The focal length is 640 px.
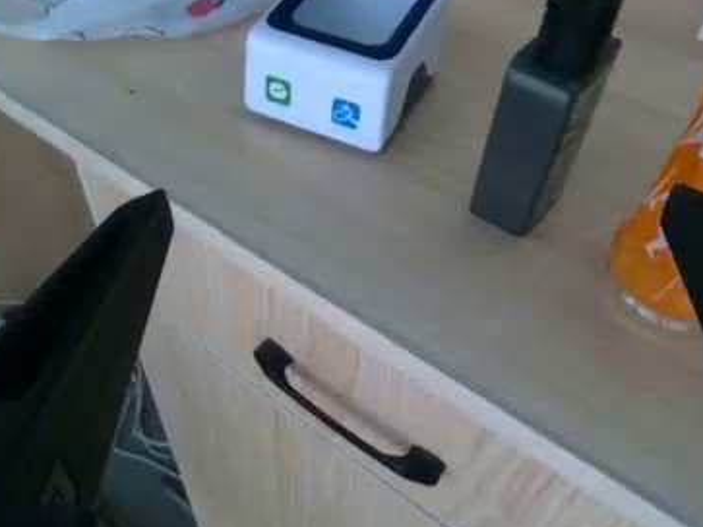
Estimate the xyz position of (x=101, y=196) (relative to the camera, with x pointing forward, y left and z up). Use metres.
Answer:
(0.432, 0.165, 0.045)

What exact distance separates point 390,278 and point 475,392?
7.7cm

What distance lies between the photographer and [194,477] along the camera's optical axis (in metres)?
0.812

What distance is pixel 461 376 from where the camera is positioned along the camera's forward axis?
0.309 m

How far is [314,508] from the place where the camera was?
1.818ft

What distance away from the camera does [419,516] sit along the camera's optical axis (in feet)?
1.382

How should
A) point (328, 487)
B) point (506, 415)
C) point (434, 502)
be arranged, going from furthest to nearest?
point (328, 487)
point (434, 502)
point (506, 415)

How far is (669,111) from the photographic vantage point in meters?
0.445

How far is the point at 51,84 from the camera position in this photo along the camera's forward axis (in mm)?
441

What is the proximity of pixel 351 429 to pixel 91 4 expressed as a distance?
0.344 metres

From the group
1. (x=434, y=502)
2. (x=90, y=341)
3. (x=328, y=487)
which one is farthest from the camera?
(x=328, y=487)

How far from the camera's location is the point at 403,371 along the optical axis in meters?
0.327

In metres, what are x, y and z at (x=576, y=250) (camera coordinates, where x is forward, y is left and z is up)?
(0.360, -0.128, 0.007)

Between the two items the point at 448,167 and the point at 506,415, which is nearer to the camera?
the point at 506,415

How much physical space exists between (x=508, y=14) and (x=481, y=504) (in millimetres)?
384

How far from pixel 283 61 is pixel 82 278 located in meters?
0.309

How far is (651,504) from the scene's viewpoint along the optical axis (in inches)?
10.79

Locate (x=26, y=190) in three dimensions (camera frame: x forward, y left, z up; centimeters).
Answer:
(136.0, 67.4, 15.3)

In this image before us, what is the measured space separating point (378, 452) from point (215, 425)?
9.90 inches

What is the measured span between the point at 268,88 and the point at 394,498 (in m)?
0.277

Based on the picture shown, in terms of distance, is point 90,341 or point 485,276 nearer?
point 90,341

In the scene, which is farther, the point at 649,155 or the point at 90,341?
the point at 649,155

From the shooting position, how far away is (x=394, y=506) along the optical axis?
436 millimetres
